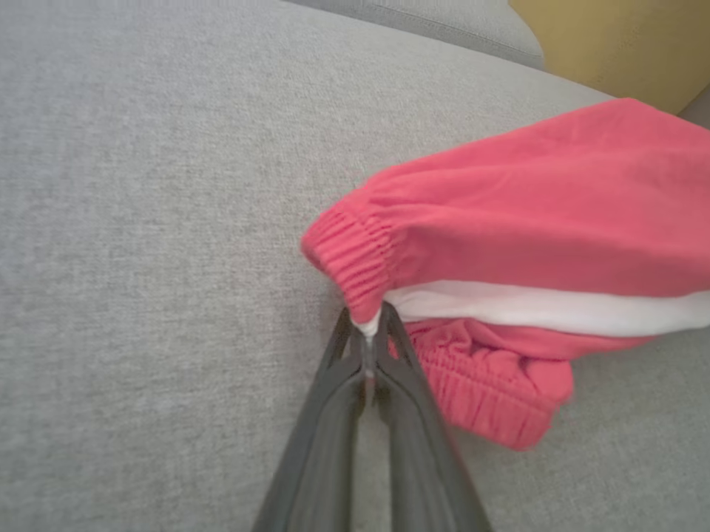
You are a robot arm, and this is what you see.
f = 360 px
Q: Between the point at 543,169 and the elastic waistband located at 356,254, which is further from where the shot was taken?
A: The point at 543,169.
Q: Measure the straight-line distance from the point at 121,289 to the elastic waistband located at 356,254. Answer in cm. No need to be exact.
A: 7 centimeters.
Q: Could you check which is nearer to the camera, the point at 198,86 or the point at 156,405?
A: The point at 156,405.
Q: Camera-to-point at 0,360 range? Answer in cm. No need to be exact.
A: 9 centimeters.
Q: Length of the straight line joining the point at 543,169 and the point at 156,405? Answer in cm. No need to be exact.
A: 14 centimeters.
